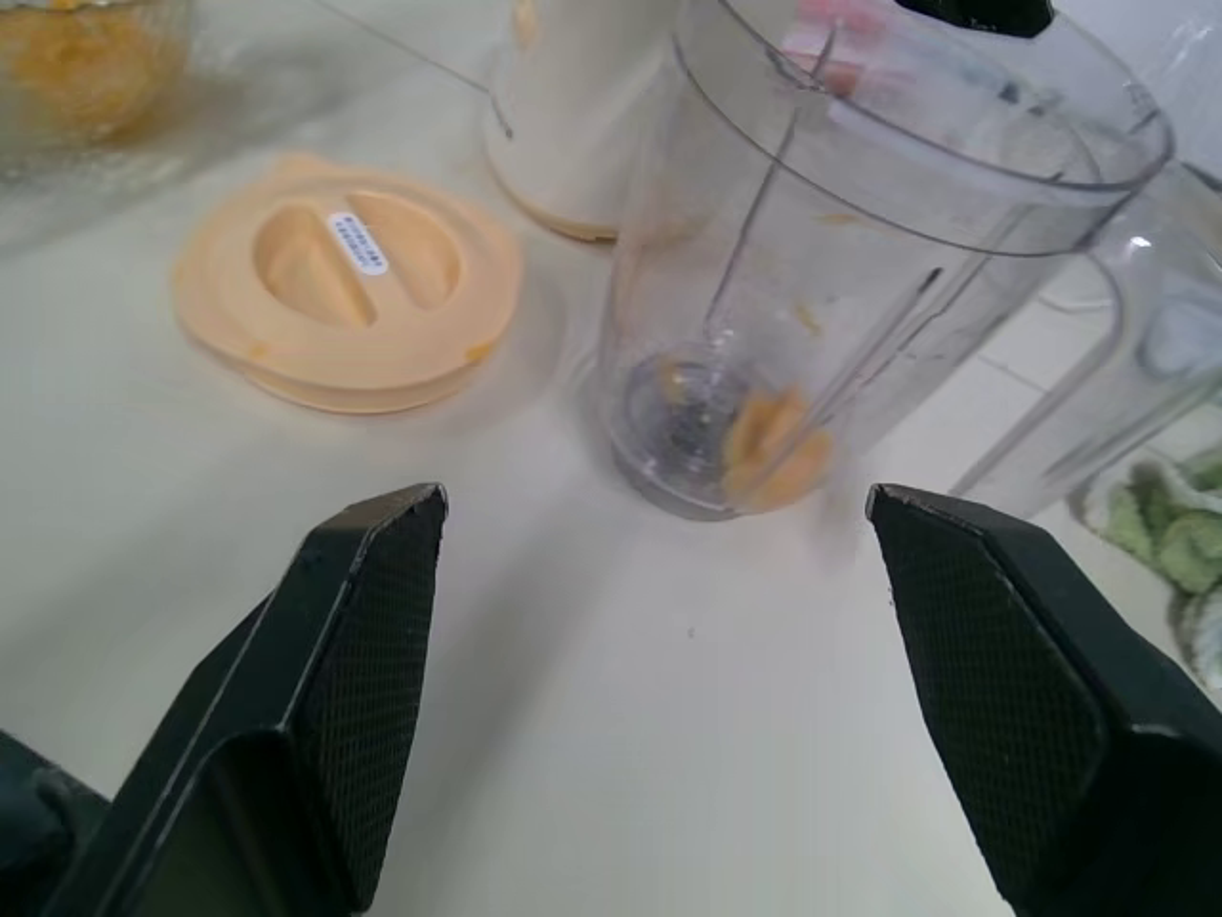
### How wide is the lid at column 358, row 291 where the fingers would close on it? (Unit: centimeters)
11.8

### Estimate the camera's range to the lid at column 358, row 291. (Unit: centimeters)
28.2

